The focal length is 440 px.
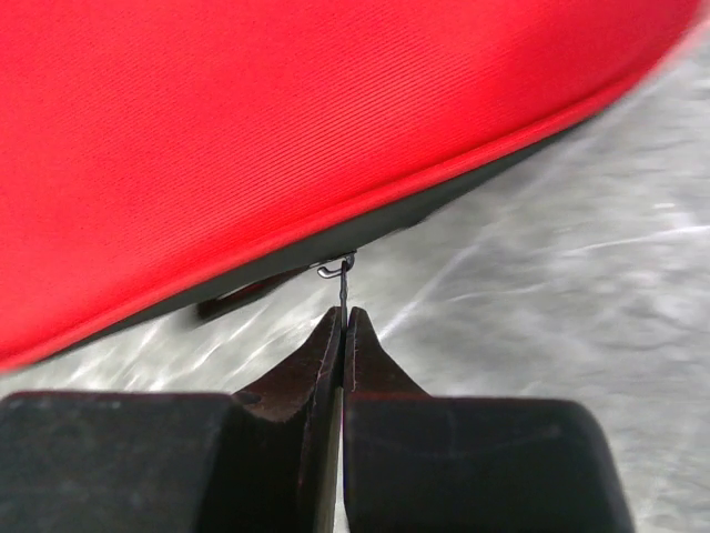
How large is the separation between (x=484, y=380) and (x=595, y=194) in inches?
4.16

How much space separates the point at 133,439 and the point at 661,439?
0.275 m

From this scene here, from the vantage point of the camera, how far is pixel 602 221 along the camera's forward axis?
0.206 metres

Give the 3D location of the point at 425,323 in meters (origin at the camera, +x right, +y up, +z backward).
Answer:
(0.031, -0.030, -0.220)

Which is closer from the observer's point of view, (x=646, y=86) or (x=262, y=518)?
(x=262, y=518)

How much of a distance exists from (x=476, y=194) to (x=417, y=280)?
50 mm

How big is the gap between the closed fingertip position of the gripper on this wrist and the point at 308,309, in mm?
75

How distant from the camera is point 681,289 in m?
0.212

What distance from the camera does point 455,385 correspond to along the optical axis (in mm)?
226

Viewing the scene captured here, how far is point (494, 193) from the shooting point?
20.5 cm

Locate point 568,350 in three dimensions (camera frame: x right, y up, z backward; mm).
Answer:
(104, -44, -220)

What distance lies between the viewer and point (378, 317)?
220 millimetres

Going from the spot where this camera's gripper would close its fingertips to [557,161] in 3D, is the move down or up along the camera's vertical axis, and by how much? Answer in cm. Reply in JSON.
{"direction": "up", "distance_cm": 6.6}

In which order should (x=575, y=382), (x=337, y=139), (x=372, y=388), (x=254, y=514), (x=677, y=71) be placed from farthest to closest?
(x=575, y=382)
(x=677, y=71)
(x=337, y=139)
(x=372, y=388)
(x=254, y=514)

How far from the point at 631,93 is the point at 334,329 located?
176mm

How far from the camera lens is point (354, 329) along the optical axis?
0.397ft

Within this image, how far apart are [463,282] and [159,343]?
160mm

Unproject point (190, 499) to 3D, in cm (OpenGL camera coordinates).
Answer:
(-1.2, -1.6, -2.9)

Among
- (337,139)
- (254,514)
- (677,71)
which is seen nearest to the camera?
(254,514)

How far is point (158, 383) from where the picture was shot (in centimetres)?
23.2

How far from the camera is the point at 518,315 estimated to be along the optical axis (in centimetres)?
21.7

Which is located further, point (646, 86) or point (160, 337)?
point (160, 337)

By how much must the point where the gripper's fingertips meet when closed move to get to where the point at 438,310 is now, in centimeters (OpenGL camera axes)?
(4.3, -0.5, -6.9)

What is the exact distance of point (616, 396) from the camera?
8.83 inches

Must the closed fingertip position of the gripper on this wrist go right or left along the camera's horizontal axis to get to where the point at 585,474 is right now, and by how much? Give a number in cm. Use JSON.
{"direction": "right", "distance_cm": 2.1}
